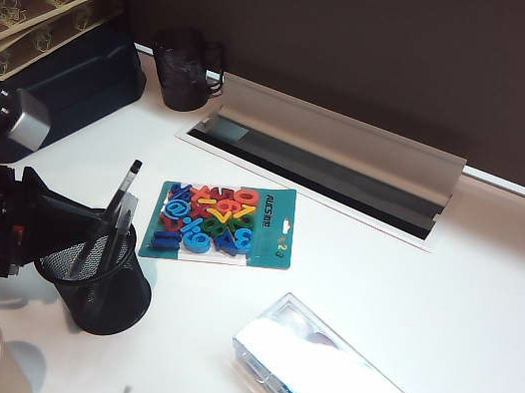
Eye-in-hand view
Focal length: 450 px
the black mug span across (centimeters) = 10.1
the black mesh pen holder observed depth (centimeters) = 42.2
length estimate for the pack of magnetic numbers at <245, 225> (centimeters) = 17.7
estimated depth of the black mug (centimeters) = 65.8
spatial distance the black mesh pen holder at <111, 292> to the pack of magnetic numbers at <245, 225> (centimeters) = 18.5
